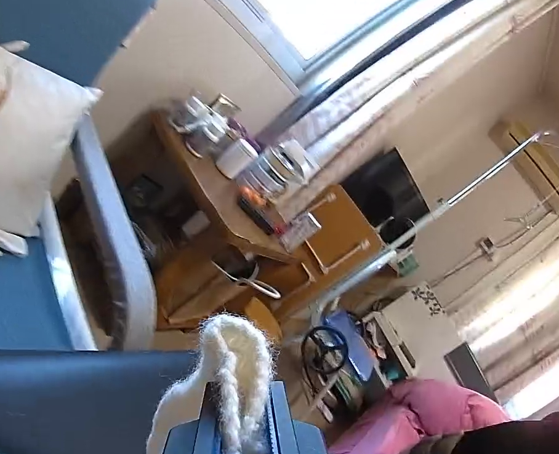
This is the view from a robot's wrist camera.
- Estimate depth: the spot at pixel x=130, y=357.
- roughly 1.5 feet
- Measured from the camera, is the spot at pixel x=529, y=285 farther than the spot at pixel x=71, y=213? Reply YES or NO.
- YES
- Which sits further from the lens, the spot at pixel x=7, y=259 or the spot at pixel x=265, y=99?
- the spot at pixel x=265, y=99
